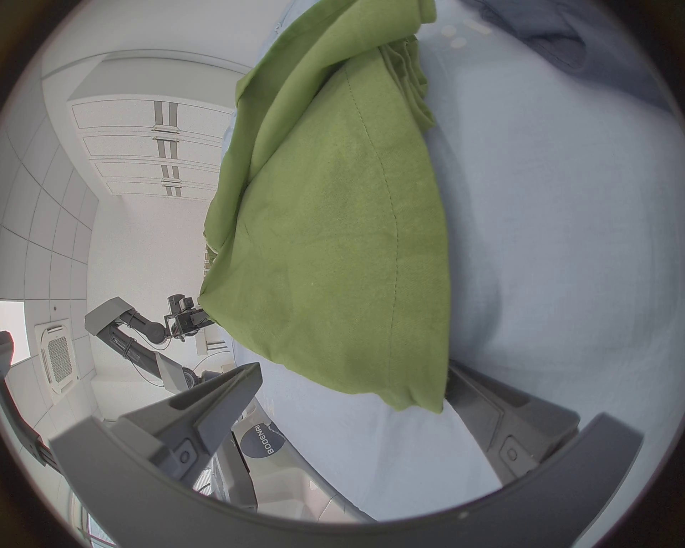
For this image, is the camera closer to pixel x=190, y=274 or not, when compared with pixel x=197, y=183? -> No
From the camera, how far is pixel x=273, y=352? Round it. -> 17 cm
Could you tell me how far apart pixel x=190, y=274 and pixel x=334, y=442 really are? Round it. -> 348 cm
How far away from the viewer does pixel x=435, y=131 sit? Round it. -> 6 cm
At what distance from the camera does pixel x=246, y=131 appear? Round it. -> 14 cm
distance from camera to pixel x=334, y=442? Round it. -> 12 cm
